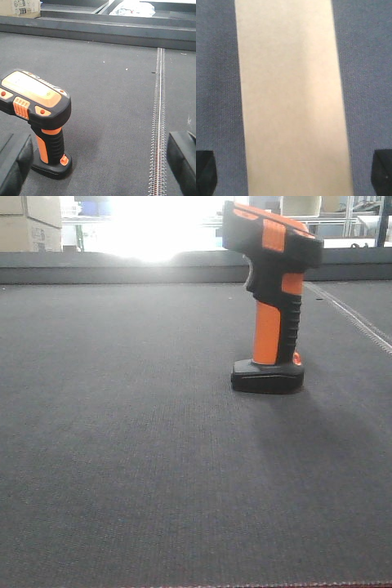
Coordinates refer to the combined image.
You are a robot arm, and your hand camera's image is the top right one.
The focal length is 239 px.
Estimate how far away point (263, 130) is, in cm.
11.9
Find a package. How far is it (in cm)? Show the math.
Location: (292, 112)
Opposite edges: (242, 111), (343, 104)
Span in the image = √((343 − 242)² + (111 − 104)²) = 101 px
True span ≈ 5.1 cm
Depth = focal length × true span ÷ span in the image = 239 × 5.1 ÷ 101 = 12.1 cm
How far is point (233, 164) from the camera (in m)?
0.264
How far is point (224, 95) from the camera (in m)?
0.269
